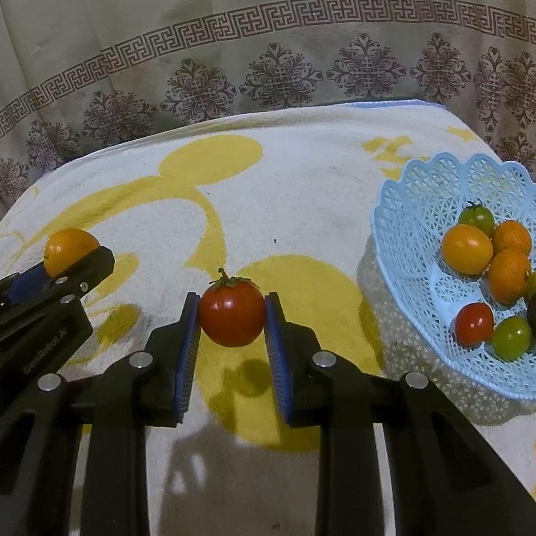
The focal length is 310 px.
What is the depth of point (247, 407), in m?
0.172
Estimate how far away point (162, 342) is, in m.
0.088
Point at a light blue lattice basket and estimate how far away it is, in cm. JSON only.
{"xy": [419, 207], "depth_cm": 21.4}
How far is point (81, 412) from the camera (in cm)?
6.2
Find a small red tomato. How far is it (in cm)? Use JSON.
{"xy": [231, 305], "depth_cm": 11.1}
